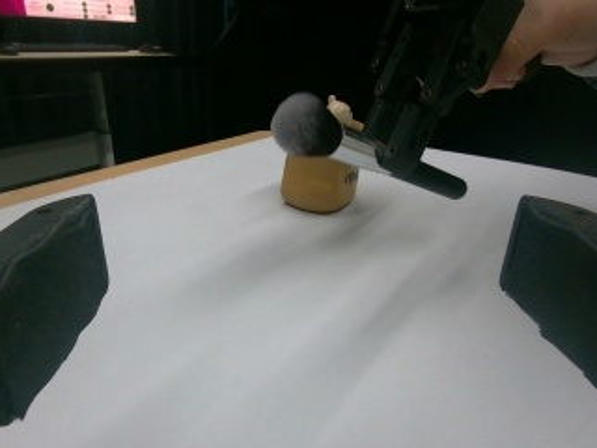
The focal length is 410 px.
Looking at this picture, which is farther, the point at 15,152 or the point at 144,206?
the point at 15,152

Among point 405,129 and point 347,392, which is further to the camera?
point 405,129

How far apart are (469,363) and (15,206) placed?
40.1 centimetres

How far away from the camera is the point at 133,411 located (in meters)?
0.175

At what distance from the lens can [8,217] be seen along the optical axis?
34.6 cm

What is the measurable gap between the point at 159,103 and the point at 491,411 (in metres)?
2.161

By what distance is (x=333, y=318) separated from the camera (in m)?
0.247

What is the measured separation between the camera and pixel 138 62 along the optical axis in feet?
4.208

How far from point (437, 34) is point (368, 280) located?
0.169 meters

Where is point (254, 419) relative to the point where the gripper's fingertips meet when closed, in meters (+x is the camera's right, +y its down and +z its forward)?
(-0.023, 0.084, 0.065)

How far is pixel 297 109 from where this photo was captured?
21.7 centimetres

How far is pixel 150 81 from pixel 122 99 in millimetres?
183

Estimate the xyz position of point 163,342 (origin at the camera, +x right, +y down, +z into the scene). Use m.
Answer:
(-0.074, 0.065, 0.217)

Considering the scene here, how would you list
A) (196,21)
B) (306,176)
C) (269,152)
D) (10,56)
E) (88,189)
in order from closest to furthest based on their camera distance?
(306,176), (88,189), (269,152), (10,56), (196,21)

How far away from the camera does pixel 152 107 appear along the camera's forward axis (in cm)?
203.6

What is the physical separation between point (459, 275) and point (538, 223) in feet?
0.771

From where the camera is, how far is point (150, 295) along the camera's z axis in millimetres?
255

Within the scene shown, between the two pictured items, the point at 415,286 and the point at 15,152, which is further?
the point at 15,152

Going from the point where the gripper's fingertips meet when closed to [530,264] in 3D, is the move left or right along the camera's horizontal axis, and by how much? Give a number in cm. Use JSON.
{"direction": "right", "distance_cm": 4.4}

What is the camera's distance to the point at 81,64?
44.30 inches

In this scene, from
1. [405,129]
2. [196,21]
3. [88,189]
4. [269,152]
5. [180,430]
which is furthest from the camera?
[196,21]

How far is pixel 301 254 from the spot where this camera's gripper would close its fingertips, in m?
0.208

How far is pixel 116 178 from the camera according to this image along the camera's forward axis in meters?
0.465

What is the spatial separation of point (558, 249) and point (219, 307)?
0.203m

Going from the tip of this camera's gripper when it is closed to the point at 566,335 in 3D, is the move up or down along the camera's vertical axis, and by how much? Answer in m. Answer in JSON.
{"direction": "down", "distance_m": 0.018}

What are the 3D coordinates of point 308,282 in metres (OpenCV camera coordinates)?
(0.007, 0.041, 0.282)

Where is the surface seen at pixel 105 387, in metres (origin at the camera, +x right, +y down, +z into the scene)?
(-0.092, 0.078, 0.186)
